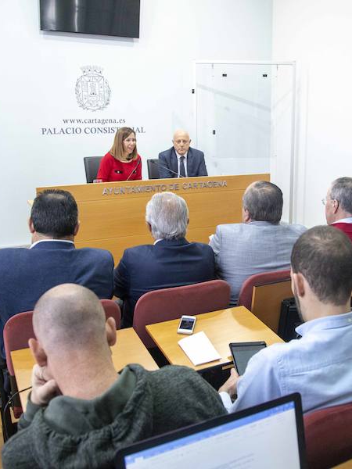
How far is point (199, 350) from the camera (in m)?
1.906
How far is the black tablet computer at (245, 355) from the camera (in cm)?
180.1
